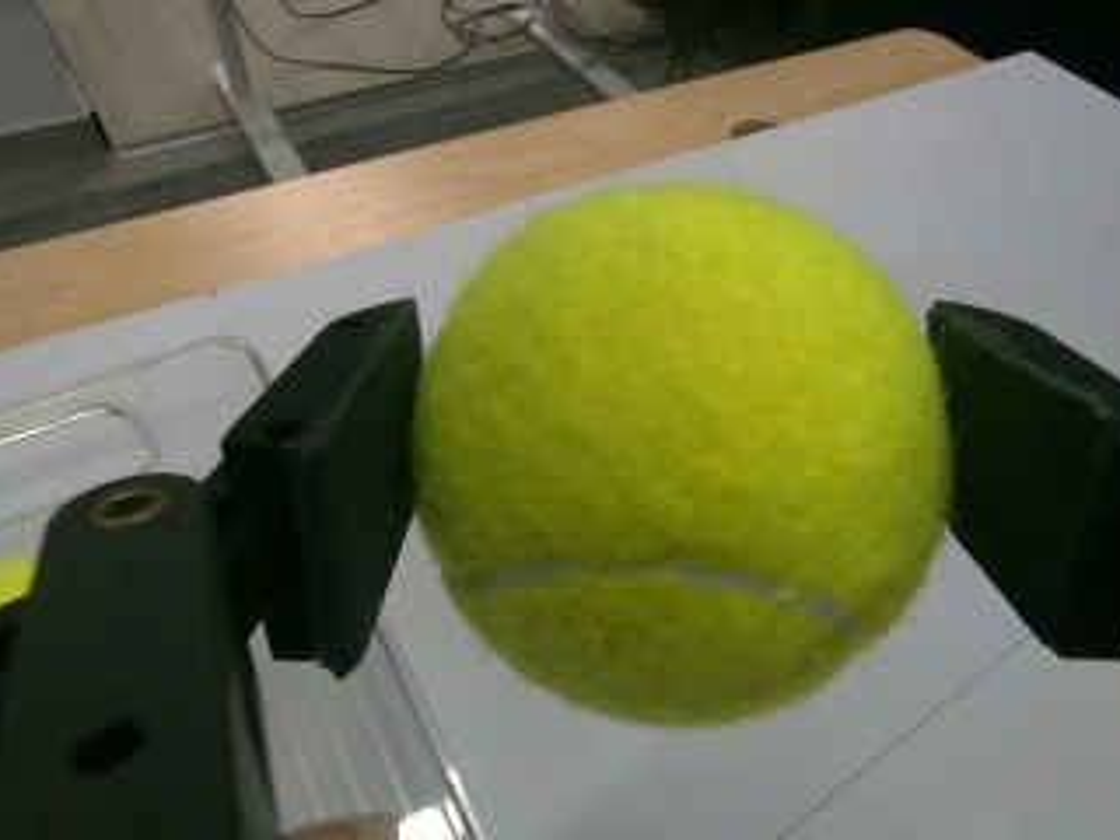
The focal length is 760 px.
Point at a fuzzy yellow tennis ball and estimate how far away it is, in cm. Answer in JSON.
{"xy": [684, 449], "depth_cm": 7.0}
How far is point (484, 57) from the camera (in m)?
1.965
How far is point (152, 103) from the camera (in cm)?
167.7
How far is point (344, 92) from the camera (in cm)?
178.0
